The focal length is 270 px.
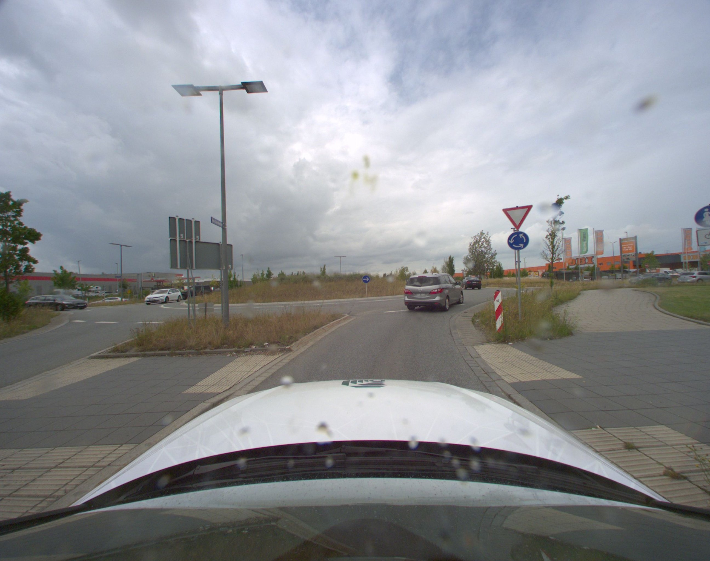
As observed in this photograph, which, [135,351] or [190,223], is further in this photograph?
[190,223]

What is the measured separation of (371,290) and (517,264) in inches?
817

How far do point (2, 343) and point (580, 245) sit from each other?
6334 centimetres

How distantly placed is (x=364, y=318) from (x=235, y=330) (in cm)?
461

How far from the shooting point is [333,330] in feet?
26.1

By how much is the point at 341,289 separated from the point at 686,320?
1779 cm

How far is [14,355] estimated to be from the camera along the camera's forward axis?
6.43m

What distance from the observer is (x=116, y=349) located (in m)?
5.99

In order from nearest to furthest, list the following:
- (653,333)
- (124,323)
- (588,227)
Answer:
(653,333) → (124,323) → (588,227)

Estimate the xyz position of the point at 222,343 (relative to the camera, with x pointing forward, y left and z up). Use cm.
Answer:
(612, 318, -146)

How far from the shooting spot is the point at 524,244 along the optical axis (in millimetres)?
8241

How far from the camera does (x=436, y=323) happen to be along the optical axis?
8.38 m

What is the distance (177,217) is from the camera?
26.0ft

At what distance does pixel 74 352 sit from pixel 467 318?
1102cm

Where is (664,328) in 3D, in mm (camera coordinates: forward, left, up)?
(6155, -7044, -1127)

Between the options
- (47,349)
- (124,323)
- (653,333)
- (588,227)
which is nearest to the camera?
(653,333)

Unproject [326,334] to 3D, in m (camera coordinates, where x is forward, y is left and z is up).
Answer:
(7.38, 0.93, -1.53)

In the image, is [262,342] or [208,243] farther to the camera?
[208,243]

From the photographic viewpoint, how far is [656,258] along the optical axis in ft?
167

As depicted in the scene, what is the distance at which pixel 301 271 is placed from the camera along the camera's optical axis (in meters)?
31.8

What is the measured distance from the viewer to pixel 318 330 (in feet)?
24.7

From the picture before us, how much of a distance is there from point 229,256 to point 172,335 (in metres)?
3.19
